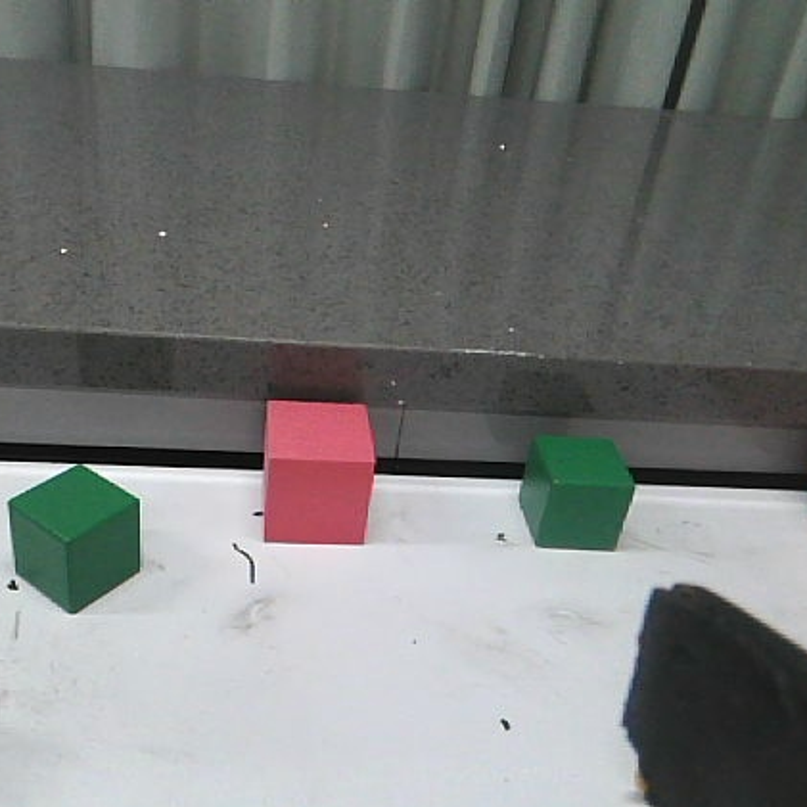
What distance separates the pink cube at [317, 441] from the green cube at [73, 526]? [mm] 140
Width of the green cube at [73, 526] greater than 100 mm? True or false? false
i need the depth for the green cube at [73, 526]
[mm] 466
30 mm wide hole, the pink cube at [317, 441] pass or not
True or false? false
